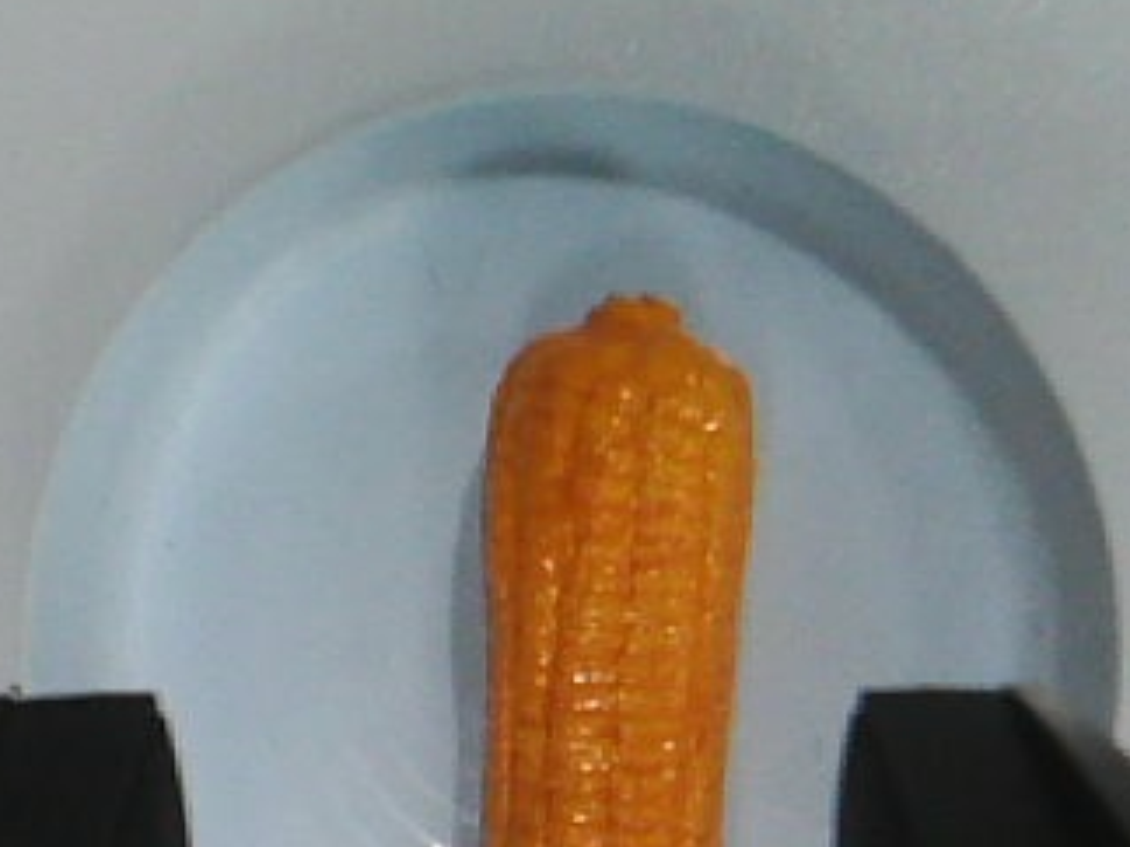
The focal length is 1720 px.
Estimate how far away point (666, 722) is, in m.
0.261
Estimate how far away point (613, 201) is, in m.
0.310
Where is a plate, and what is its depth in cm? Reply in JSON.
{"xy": [257, 533], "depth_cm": 31.2}
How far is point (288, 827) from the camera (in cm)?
30.7
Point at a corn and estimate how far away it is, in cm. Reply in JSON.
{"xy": [624, 421], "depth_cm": 26.4}
